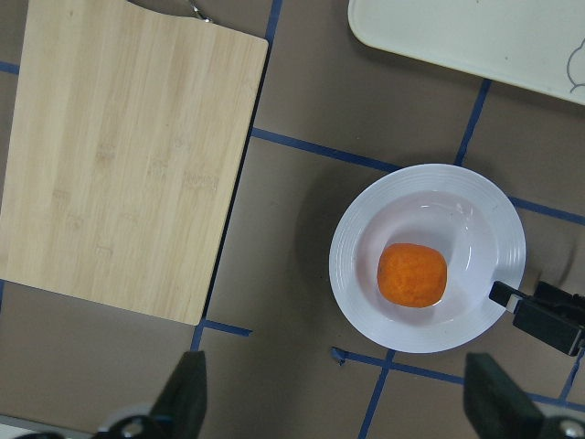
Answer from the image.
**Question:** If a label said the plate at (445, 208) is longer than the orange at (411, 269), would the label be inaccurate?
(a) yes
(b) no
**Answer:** (b) no

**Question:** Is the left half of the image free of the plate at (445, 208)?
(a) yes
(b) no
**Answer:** (a) yes

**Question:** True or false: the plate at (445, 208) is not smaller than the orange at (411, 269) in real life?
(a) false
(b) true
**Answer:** (b) true

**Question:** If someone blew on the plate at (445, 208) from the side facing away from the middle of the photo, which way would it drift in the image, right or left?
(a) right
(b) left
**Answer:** (b) left

